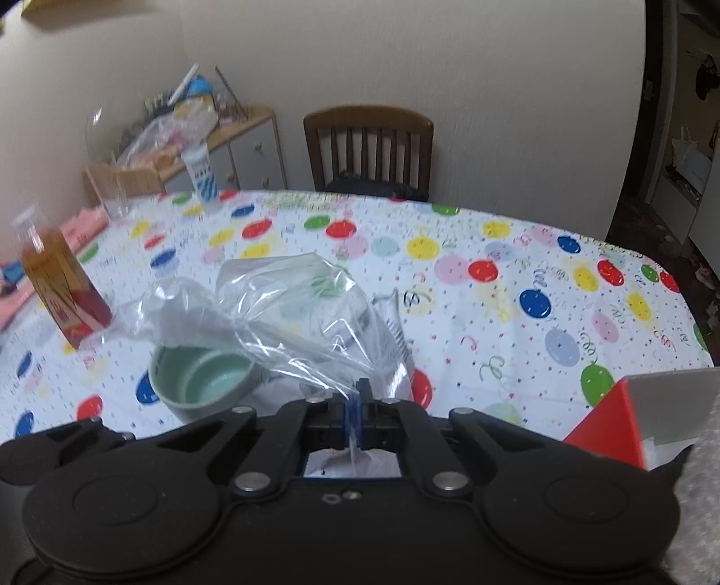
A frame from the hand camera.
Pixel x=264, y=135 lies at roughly 1017 mm from the camera.
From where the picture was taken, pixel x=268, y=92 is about 990 mm away.
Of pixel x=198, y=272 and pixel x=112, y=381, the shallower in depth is pixel x=112, y=381.
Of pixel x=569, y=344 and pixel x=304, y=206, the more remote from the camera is pixel x=304, y=206.
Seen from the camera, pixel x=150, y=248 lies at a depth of 467 mm.
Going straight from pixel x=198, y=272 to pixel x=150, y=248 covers 151 mm.
